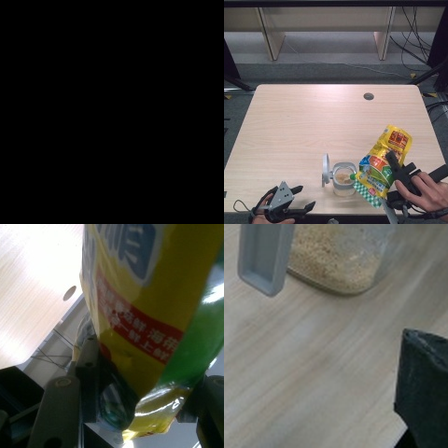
the container at x=349, y=228 camera depth (millimeters)	165
distance from camera to the spot at x=332, y=231 (millimeters)	168
proximity winner the spot at x=426, y=349 vs the spot at x=265, y=393	spot at x=426, y=349
